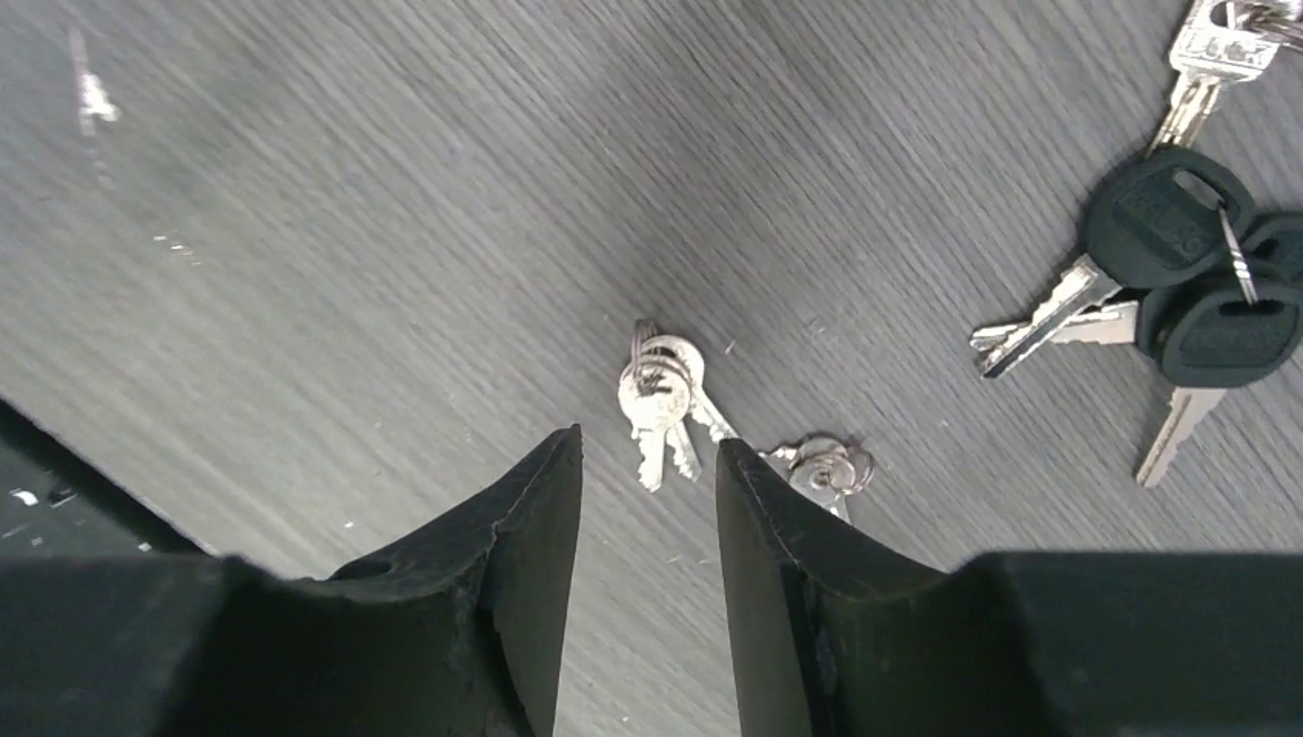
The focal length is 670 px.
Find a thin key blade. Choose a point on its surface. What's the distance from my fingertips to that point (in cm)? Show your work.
Where the fingertips would meet: at (641, 446), depth ≈ 14.9 cm
Thin key blade: at (1191, 399), depth ≈ 15.9 cm
Forward = object depth - fingertip depth = 15.9 - 14.9 = 1.0 cm
Right of the fingertips ≈ 13.3 cm
Down from the fingertips ≈ -1.0 cm
Straight-line distance = √(forward² + right² + down²) = √(1.0² + 13.3² + (-1.0)²) = 13.4 cm
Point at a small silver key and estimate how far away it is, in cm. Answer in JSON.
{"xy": [1100, 326], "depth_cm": 15.9}
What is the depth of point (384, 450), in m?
0.194
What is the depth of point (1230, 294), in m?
0.140
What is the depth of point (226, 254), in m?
0.173
